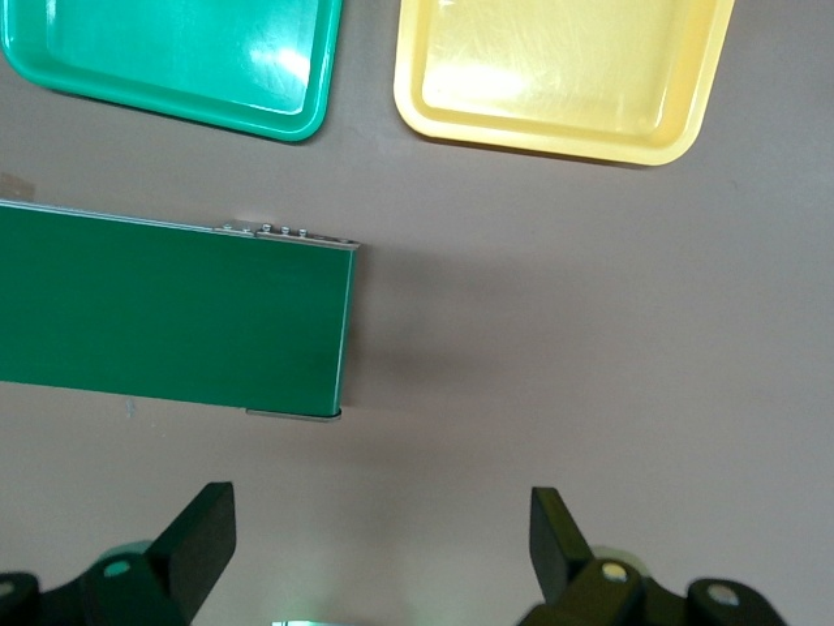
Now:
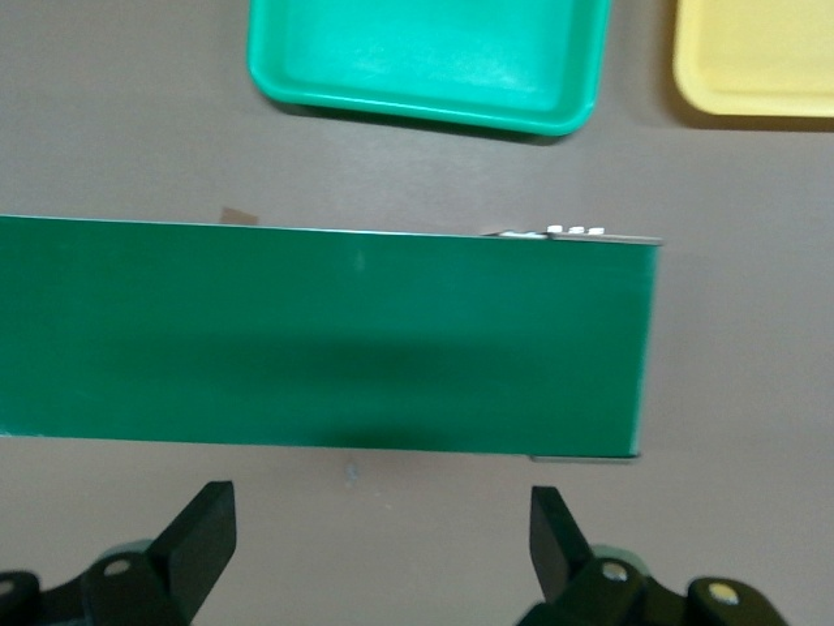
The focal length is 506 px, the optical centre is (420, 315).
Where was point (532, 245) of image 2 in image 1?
[245, 242]
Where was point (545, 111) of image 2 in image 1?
[288, 117]
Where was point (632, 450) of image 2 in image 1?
[332, 411]
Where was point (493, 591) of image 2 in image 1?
[252, 507]
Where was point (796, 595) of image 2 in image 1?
[497, 524]
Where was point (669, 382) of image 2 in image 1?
[398, 356]
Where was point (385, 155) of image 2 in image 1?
[147, 141]
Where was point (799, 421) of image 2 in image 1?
[506, 395]
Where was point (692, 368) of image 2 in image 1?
[418, 346]
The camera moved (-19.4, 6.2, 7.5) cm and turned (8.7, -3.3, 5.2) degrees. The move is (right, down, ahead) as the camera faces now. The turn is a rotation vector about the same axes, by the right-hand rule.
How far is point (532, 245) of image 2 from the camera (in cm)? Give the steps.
Same point in image 1: (245, 242)
Lens distortion: small
Corrected for the turn = (245, 242) rotated by (-8.7, 3.3, -5.2) degrees = (276, 334)
Disparity in x = 276 - 532 = -256 px
Pixels from centre = 276 - 420 = -144 px
Depth = (focal length · move right - pixels from centre · move ahead) / disparity = (506 · (-19.4) - (-144) · 7.5) / (-256) = (-9816.4 - (-1080)) / (-256) = -8736.4 / (-256) = 34.1 cm
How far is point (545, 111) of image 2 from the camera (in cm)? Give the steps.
Same point in image 1: (288, 117)
Lens distortion: small
Corrected for the turn = (288, 117) rotated by (-8.7, 3.3, -5.2) degrees = (311, 214)
Disparity in x = 311 - 545 = -234 px
Pixels from centre = 311 - 420 = -109 px
Depth = (focal length · move right - pixels from centre · move ahead) / disparity = (506 · (-19.4) - (-109) · 7.5) / (-234) = (-9816.4 - (-817.5)) / (-234) = -8998.9 / (-234) = 38.5 cm
